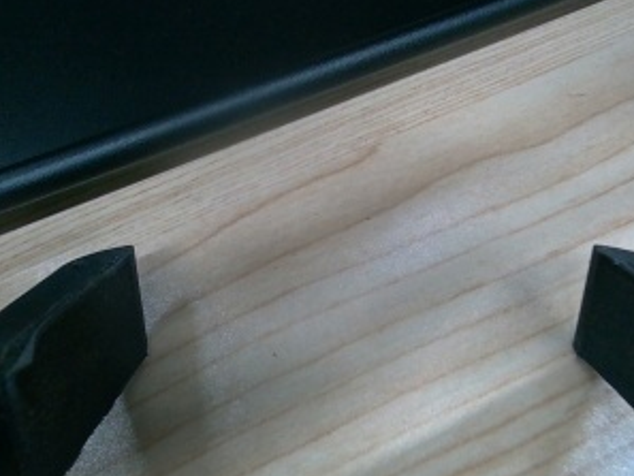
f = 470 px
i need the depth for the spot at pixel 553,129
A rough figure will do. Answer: 135 mm.
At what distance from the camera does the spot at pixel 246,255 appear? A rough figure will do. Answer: 117 mm.
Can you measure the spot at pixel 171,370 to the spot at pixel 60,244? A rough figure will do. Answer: 45 mm.
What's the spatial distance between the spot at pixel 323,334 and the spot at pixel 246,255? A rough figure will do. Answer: 28 mm.
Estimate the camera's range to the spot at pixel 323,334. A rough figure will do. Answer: 108 mm.
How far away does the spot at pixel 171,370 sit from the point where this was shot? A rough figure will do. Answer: 106 mm.
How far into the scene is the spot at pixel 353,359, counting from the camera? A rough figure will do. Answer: 106 mm.
